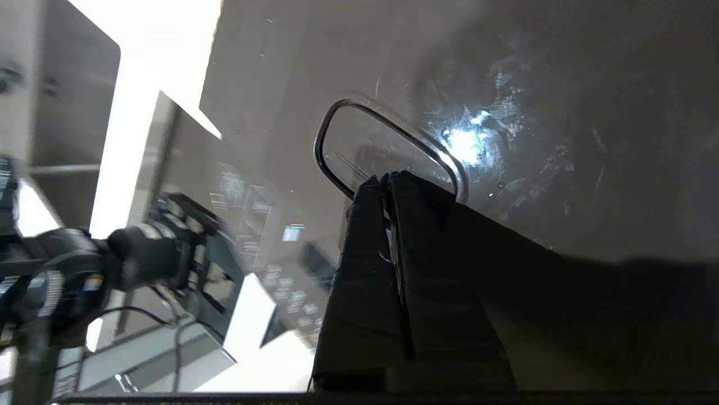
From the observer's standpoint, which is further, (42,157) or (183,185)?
(42,157)

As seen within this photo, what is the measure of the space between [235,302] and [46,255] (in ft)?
0.681

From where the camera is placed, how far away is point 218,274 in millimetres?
499

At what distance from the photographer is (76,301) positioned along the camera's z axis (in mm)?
419

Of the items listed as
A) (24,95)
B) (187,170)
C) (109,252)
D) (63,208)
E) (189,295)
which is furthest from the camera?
(63,208)

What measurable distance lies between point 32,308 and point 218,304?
19.4 cm

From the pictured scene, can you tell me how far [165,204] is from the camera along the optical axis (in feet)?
1.785

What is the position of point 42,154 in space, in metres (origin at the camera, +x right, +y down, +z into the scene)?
(-0.844, -0.141, 0.956)

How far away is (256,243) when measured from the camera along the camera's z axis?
0.205 metres

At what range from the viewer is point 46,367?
431mm

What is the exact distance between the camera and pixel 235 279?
1.572ft

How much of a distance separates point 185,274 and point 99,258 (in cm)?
11.6

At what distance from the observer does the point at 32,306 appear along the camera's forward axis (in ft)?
1.257

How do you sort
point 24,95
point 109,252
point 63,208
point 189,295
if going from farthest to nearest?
point 63,208
point 24,95
point 189,295
point 109,252

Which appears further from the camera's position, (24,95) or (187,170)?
(24,95)

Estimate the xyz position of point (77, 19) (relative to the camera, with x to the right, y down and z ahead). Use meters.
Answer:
(-0.658, -0.437, 0.836)

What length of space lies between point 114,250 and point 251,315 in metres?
0.191

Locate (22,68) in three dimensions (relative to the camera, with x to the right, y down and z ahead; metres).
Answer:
(-0.802, -0.329, 0.855)

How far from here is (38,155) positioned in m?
0.949

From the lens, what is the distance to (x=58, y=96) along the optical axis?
2.959ft

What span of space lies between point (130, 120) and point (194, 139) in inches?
4.53

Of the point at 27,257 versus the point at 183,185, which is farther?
the point at 183,185
